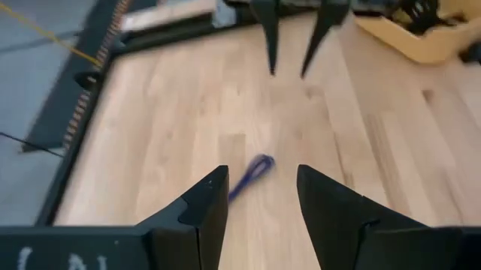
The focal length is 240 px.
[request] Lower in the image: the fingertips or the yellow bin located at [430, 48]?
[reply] In the image, the fingertips appear lower than the yellow bin located at [430, 48].
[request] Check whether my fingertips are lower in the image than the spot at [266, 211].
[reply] No.
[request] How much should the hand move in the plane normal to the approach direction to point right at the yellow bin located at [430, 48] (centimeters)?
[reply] Move 27.0 cm right and 5.8 cm up.
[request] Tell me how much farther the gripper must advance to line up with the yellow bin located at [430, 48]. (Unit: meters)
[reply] Close to 0.289 m.
